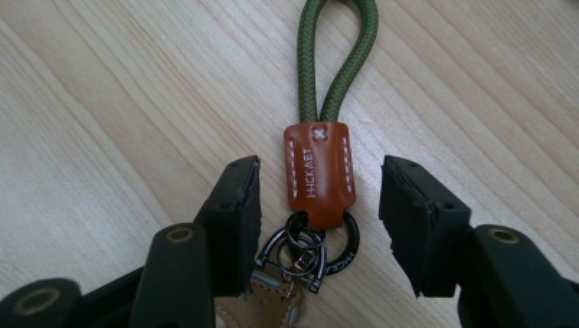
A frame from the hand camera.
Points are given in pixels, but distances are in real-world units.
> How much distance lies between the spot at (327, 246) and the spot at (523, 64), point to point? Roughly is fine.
I get 11 cm.
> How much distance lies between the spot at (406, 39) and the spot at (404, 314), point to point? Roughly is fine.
I get 11 cm.
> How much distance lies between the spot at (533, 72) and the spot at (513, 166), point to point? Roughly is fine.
I get 4 cm.
